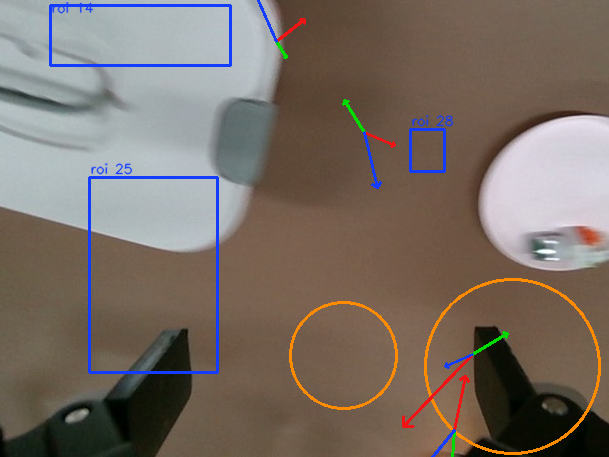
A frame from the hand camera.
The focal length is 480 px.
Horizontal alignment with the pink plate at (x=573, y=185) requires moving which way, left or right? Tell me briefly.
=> Right.
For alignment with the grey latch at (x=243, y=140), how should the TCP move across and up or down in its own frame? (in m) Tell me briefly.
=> About 0.072 metres left and 0.052 metres up.
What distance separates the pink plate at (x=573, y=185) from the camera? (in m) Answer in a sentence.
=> It's about 0.516 metres away.
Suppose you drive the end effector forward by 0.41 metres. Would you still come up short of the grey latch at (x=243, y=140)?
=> no
